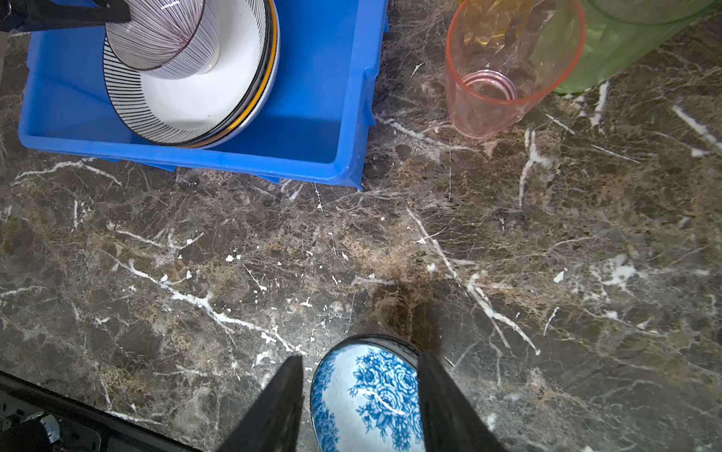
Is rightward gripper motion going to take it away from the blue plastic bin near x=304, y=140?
yes
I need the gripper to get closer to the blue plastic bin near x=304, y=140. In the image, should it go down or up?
up
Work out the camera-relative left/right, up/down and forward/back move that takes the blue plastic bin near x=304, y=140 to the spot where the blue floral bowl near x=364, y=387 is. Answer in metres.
right 0.068 m / down 0.232 m / back 0.052 m
